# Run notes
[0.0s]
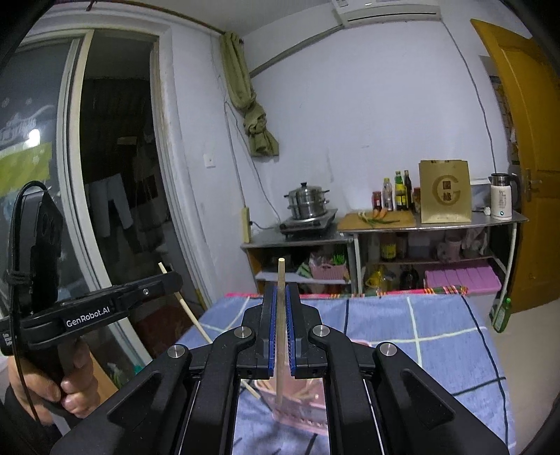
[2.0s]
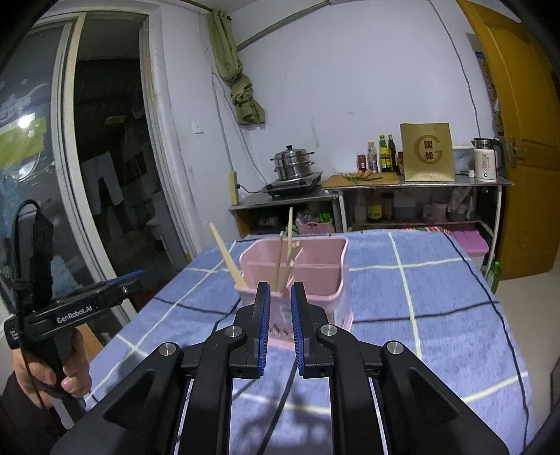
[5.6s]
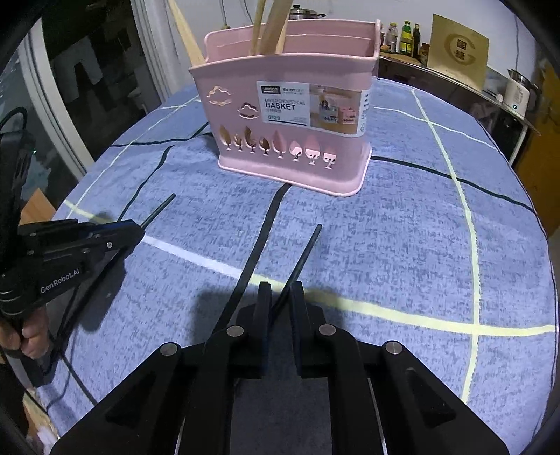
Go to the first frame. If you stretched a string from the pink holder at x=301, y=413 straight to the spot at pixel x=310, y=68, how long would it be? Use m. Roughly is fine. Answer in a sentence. The vector from the pink holder at x=301, y=413 to the spot at pixel x=310, y=68 has a length of 1.9 m.
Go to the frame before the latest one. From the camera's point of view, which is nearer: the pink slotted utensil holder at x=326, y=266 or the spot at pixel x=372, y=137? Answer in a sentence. In the comparison between the pink slotted utensil holder at x=326, y=266 and the spot at pixel x=372, y=137, the closer to the camera is the pink slotted utensil holder at x=326, y=266.
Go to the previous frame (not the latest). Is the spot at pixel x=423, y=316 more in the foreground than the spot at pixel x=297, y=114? Yes.
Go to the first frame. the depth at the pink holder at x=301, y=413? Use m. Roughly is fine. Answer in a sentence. From where the picture was taken, the pink holder at x=301, y=413 is about 0.2 m away.
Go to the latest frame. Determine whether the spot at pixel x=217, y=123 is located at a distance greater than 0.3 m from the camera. No.
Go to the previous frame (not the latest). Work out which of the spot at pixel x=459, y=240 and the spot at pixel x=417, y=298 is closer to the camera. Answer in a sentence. Between the spot at pixel x=417, y=298 and the spot at pixel x=459, y=240, the nearer to the camera turns out to be the spot at pixel x=417, y=298.
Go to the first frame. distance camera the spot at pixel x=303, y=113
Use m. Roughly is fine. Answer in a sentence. The distance from the camera to the spot at pixel x=303, y=113 is 1.5 m.
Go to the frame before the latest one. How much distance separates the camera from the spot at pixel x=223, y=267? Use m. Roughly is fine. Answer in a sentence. The estimated depth of the spot at pixel x=223, y=267 from the camera is 0.6 m.
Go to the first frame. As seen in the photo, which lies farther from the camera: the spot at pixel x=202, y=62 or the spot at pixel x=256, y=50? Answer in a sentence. Of the spot at pixel x=202, y=62 and the spot at pixel x=256, y=50, the one with the larger depth is the spot at pixel x=256, y=50.
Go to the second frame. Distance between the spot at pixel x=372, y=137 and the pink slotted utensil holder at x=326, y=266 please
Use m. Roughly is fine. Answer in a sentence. Between the spot at pixel x=372, y=137 and the pink slotted utensil holder at x=326, y=266, the distance is 1.4 m.
